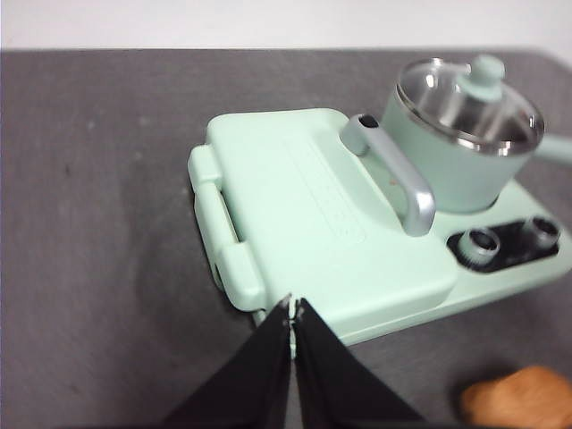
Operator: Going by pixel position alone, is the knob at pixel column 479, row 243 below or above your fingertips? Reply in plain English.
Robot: The knob at pixel column 479, row 243 appears above the fingertips in the picture.
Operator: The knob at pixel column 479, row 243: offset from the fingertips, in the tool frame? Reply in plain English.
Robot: In the end effector's frame, the offset from the fingertips to the knob at pixel column 479, row 243 is 17.4 cm right, 8.8 cm down and 24.3 cm forward.
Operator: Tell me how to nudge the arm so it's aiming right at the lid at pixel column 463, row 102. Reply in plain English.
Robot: The end effector points straight at the lid at pixel column 463, row 102 after shifting 17.1 cm right and 3.3 cm up.
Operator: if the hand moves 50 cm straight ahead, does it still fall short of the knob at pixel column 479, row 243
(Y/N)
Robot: N
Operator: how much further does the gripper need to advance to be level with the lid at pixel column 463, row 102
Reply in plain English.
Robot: The approach-axis offset between the TCP and the lid at pixel column 463, row 102 is 32.1 cm.
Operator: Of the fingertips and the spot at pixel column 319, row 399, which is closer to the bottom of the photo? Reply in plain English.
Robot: The spot at pixel column 319, row 399 is nearer the bottom of the photo than the fingertips.
